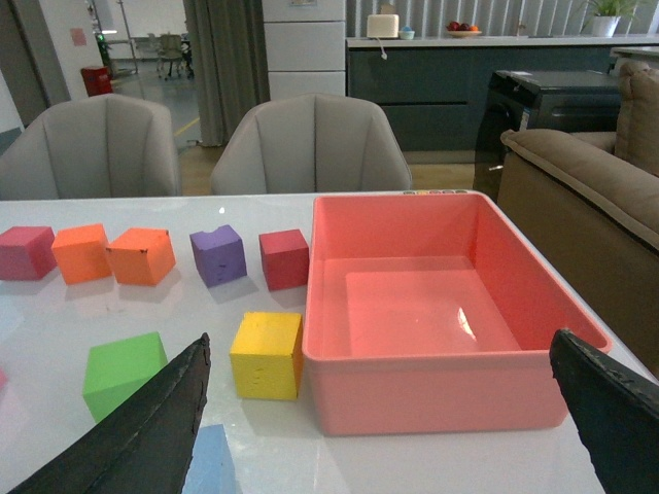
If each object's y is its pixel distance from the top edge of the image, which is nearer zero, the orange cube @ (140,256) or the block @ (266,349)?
The orange cube.
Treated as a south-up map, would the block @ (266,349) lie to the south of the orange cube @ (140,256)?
No.
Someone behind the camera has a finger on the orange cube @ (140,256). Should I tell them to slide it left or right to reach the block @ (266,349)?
Right.
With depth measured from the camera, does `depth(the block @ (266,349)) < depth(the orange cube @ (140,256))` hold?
Yes.
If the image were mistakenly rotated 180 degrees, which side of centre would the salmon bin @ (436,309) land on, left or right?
Left.
